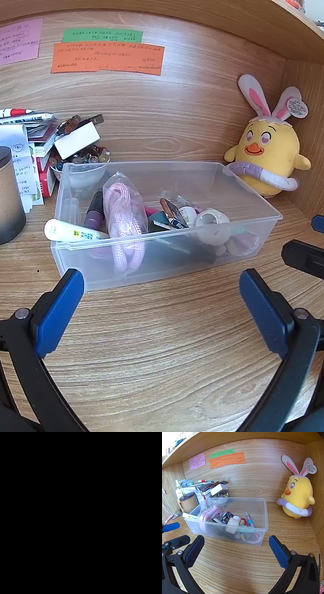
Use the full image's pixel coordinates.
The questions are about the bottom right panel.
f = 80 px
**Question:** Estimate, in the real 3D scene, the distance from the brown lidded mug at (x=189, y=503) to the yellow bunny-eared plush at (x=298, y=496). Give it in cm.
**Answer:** Somewhere around 45.9 cm.

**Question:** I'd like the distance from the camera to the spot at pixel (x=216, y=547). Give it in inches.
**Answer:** The depth is 8.1 in.

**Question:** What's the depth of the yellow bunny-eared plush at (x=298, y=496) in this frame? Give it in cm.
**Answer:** That's 21.2 cm.

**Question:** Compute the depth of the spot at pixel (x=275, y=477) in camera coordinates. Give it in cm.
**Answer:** Close to 33.2 cm.

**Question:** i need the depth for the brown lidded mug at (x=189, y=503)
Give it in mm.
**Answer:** It's about 300 mm away.

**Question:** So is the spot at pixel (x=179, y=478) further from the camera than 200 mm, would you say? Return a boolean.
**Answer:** true

